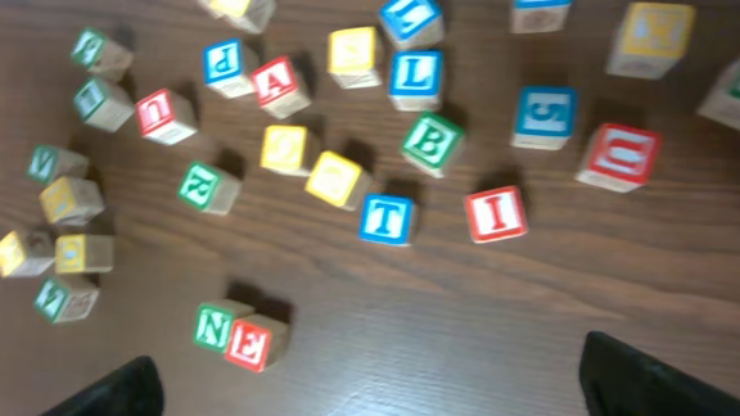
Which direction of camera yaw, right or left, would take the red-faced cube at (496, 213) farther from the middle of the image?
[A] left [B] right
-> A
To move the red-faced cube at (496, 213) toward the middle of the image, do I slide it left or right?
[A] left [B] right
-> A
